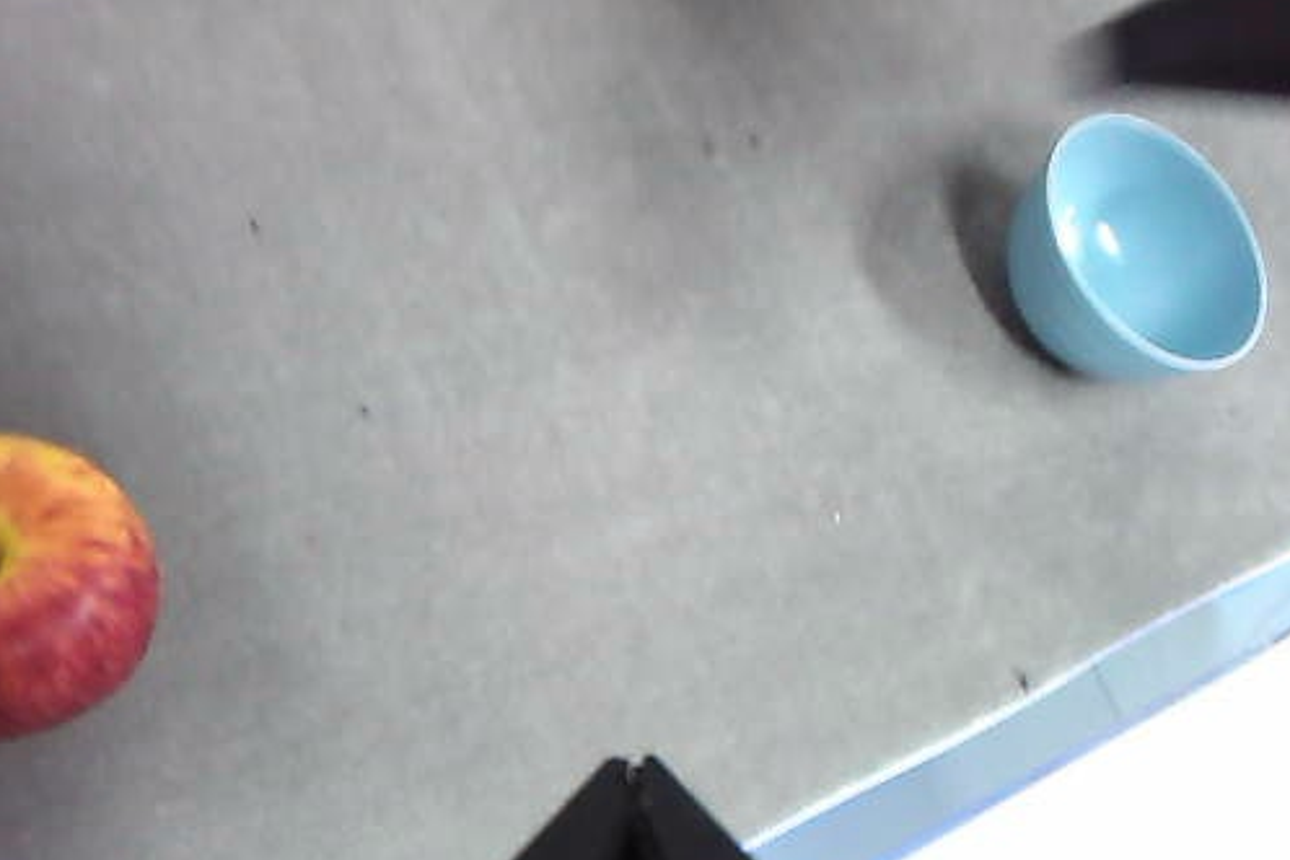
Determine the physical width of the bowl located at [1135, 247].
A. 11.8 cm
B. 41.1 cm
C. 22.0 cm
A
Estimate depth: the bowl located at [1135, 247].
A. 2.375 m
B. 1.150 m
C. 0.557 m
C
